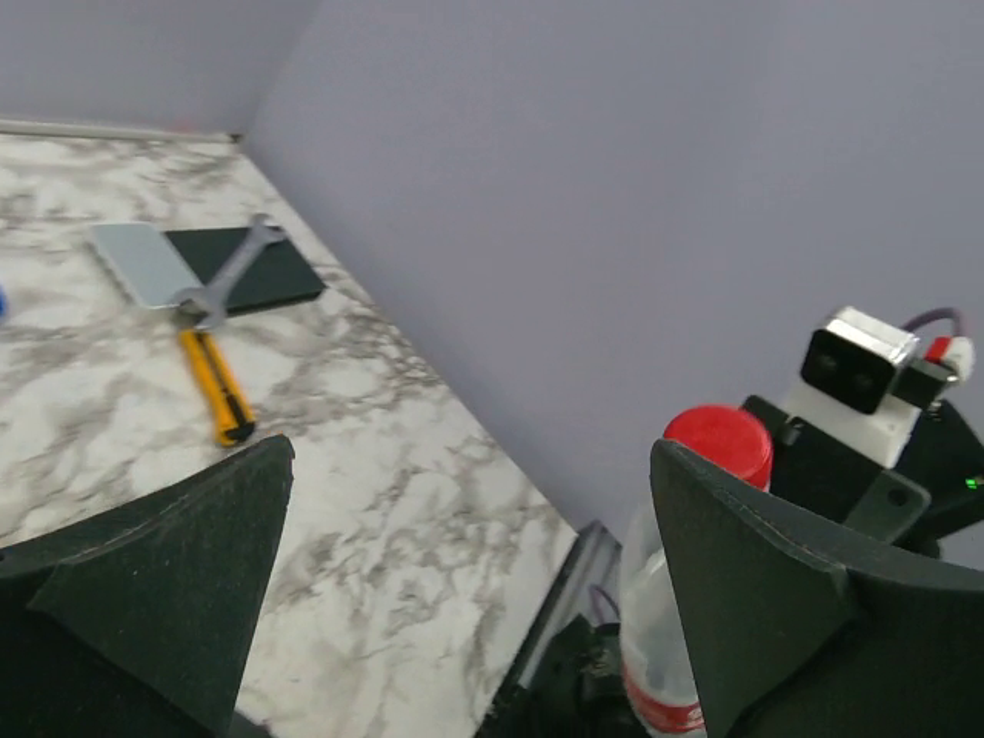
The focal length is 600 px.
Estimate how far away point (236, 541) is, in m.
0.117
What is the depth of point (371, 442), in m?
0.646
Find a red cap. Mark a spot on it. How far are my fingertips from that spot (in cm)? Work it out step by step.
Where the fingertips would meet: at (469, 453), depth: about 14.9 cm
Red cap: at (729, 437), depth: about 17.9 cm
Ahead = object depth - fingertip depth = 17.9 - 14.9 = 3.0 cm
Right of the fingertips: about 7.6 cm
Down from the fingertips: about -0.1 cm
Distance = sqrt(ahead^2 + right^2 + down^2) = sqrt(3.0^2 + 7.6^2 + (-0.1)^2) = 8.2 cm
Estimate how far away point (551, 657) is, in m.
0.610
